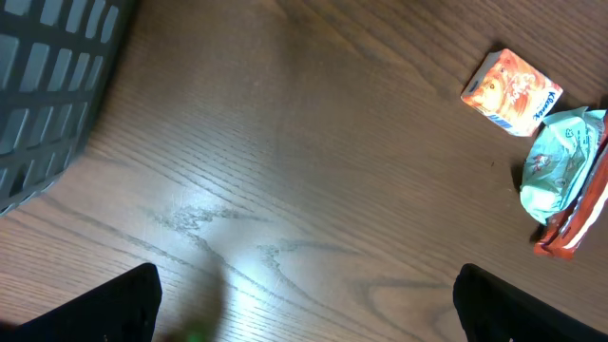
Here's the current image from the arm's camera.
1. Measure how far the orange box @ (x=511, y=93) sits above or below the gripper's centerline in the wrist view. (Unit: centimetres)
1.2 cm up.
2. Say the depth of the orange box. (Unit: centimetres)
28.3 cm.
3. Tell me the sideways offset of the orange box relative to the end effector. (Unit: centimetres)
19.0 cm to the right.
4. Horizontal alignment with the teal packet requires moving which way, left or right?
Right.
5. How much reach is still needed along the approach axis to get level with the teal packet, in centimetres?
20.6 cm.
